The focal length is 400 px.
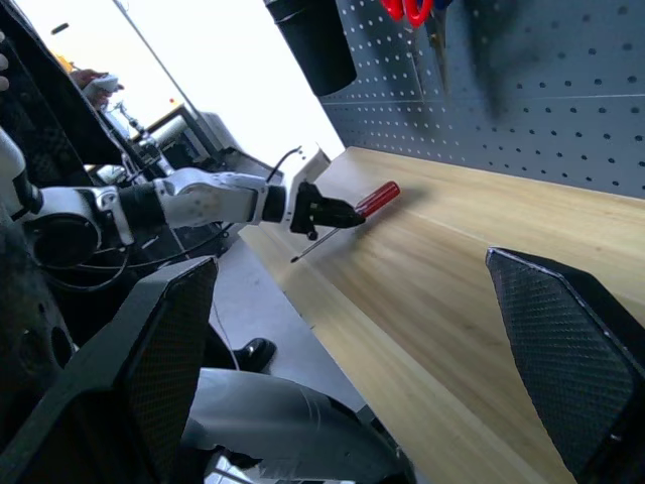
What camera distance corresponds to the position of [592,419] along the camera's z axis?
6.5 cm

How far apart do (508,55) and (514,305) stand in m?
0.340

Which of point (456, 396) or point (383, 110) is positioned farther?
point (383, 110)

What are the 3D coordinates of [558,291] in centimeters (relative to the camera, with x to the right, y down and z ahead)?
(4.5, 0.9, 7.3)

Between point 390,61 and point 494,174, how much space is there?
193 mm

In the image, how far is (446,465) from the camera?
0.864 ft

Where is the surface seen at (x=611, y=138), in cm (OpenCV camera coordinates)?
(24.2, -8.5, 32.4)

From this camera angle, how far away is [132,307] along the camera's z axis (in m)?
0.072

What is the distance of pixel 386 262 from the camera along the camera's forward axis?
1.544 feet

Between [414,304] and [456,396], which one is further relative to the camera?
[414,304]

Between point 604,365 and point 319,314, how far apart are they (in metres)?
0.409

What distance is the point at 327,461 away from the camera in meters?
0.469

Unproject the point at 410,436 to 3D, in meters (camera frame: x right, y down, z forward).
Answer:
(0.069, 0.145, 0.293)

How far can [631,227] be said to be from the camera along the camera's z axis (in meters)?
0.318

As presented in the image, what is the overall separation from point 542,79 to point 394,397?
0.982 ft

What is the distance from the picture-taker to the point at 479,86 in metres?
0.405

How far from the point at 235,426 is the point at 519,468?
0.262m

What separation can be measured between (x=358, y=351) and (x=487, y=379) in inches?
5.05

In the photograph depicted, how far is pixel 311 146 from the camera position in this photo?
0.491 m

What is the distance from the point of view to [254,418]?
40.4 cm

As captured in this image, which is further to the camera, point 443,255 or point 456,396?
point 443,255

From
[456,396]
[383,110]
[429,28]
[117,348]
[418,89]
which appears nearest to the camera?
[117,348]

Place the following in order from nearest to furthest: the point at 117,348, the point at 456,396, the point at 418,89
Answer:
the point at 117,348 < the point at 456,396 < the point at 418,89
